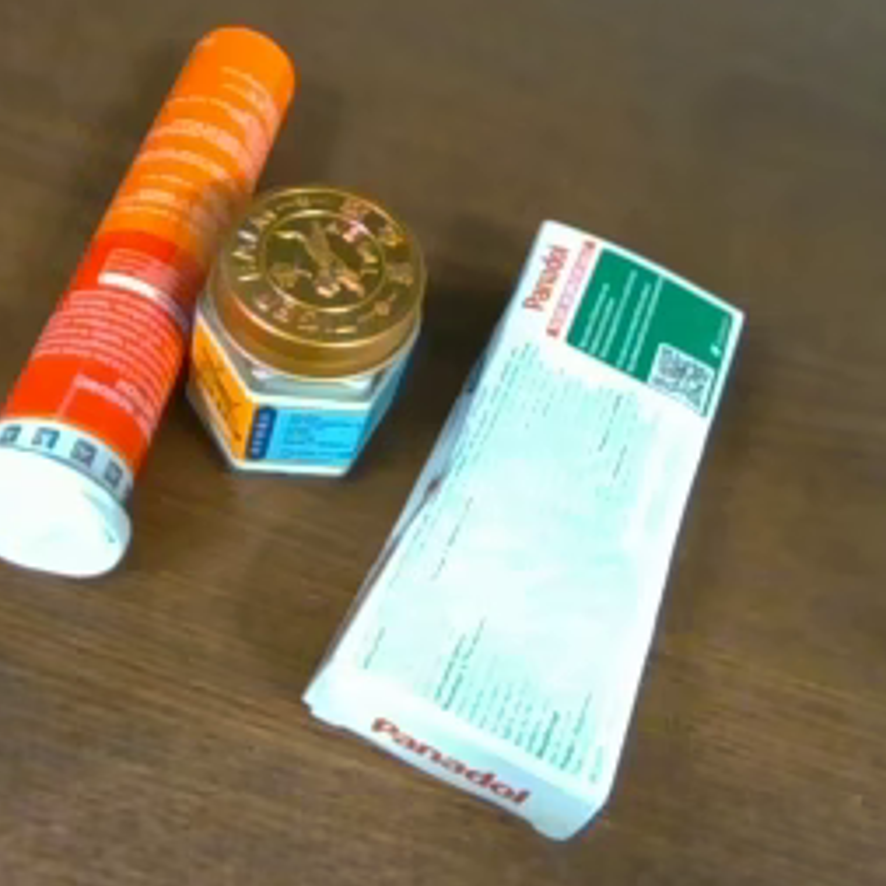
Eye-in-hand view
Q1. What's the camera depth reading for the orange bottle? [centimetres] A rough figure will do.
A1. 20 centimetres

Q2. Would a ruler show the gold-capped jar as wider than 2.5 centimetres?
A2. yes

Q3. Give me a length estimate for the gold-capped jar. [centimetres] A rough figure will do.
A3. 6 centimetres

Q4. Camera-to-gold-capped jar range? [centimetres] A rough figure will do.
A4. 20 centimetres

